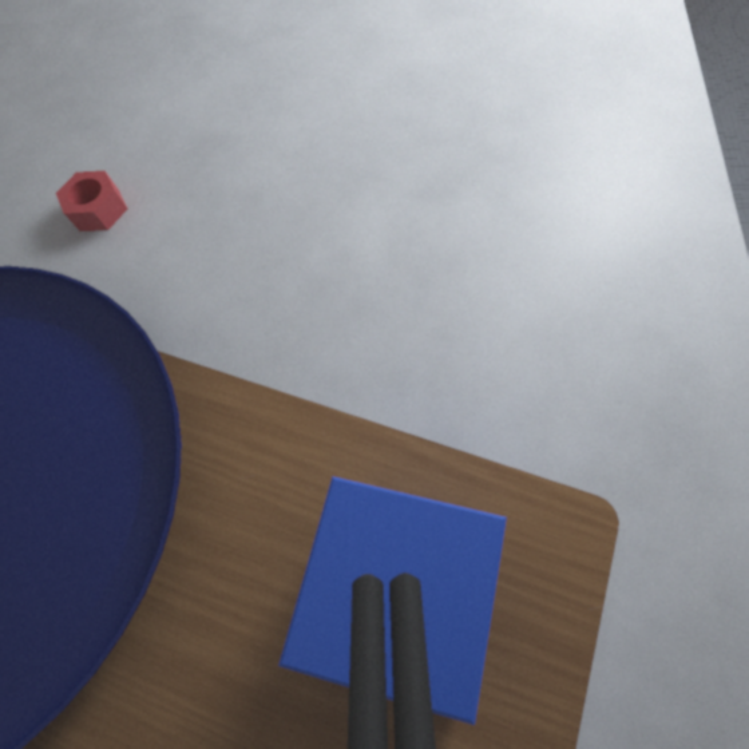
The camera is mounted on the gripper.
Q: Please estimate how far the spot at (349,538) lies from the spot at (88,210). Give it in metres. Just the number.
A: 0.26
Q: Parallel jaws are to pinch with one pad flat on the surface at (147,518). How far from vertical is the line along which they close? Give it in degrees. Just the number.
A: 21
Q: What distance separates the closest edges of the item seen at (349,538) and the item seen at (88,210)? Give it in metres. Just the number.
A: 0.23
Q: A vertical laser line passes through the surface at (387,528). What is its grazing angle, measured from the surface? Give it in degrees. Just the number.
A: 90
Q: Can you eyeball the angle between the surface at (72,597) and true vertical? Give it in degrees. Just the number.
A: 90
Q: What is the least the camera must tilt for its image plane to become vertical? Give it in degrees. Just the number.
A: 66
